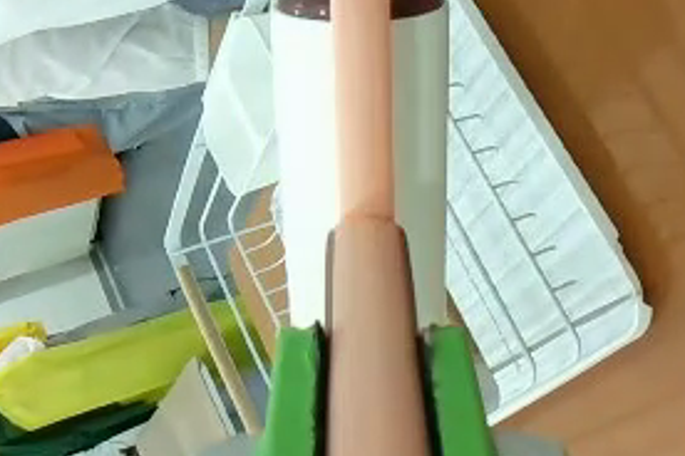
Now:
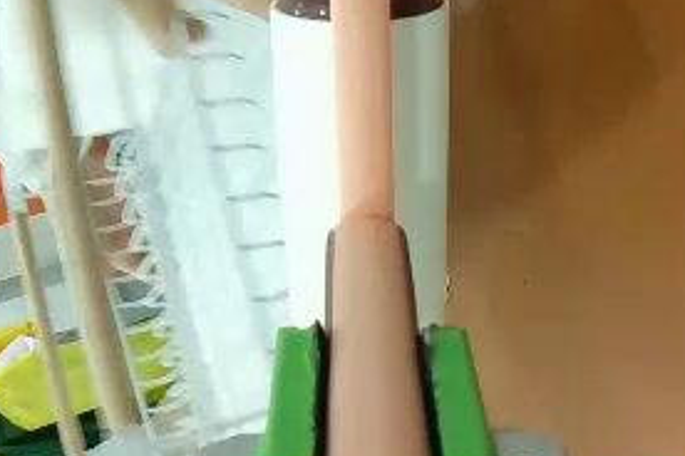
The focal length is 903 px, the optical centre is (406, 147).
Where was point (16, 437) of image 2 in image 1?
[16, 437]
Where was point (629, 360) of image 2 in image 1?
[630, 361]
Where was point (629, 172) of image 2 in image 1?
[630, 174]
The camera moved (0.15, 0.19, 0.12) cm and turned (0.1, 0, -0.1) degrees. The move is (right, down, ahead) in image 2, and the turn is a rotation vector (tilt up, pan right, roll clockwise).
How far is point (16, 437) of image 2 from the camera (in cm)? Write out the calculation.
Same point in image 1: (16, 437)
Lens distortion: too large to triangulate
Depth by eye ≈ 246.0 cm
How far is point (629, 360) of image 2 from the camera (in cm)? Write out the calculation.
Same point in image 1: (630, 361)
Lens distortion: too large to triangulate
Depth by eye ≈ 57.4 cm
